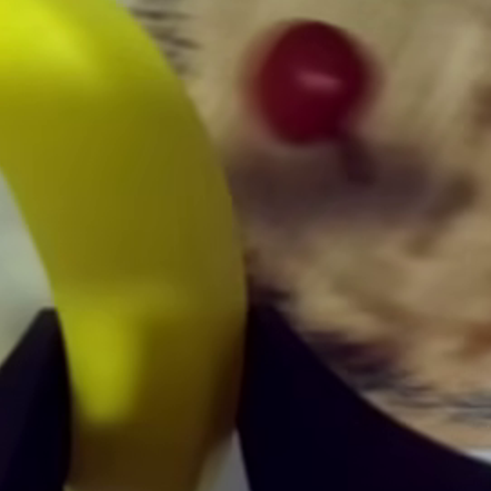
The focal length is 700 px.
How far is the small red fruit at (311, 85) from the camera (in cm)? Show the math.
Actual span ≈ 4.7 cm
Endpoints: (265, 50), (356, 119)
Span in pixels = sqrt((356 - 265)^2 + (119 - 50)^2) = 114 px
Distance from the camera = focal length * actual span / span in pixels = 700 * 4.7 / 114 = 28.9 cm
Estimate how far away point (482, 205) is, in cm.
29.6
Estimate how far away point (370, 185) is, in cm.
31.2
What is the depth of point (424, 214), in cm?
30.5
